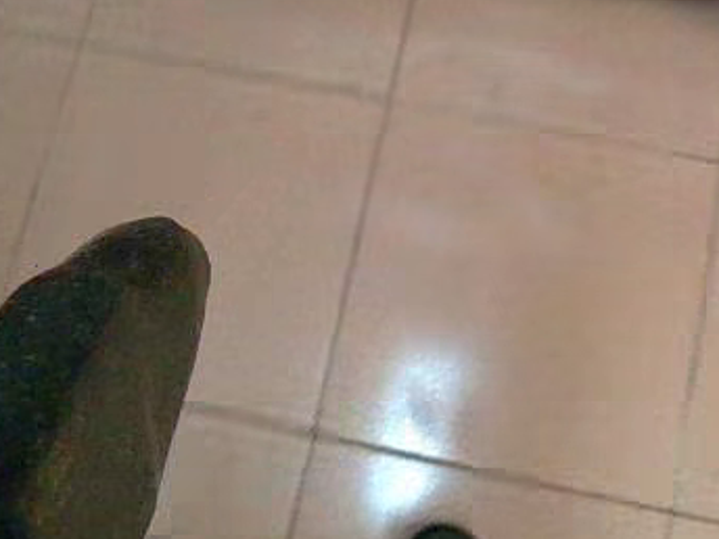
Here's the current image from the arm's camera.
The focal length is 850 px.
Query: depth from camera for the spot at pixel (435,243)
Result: Roughly 28.1 inches.
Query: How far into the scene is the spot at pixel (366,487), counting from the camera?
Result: Roughly 26.8 inches.
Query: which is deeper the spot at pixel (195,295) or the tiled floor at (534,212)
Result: The tiled floor at (534,212).
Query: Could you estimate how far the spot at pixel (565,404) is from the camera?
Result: Roughly 26.7 inches.
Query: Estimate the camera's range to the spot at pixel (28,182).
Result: Roughly 30.1 inches.
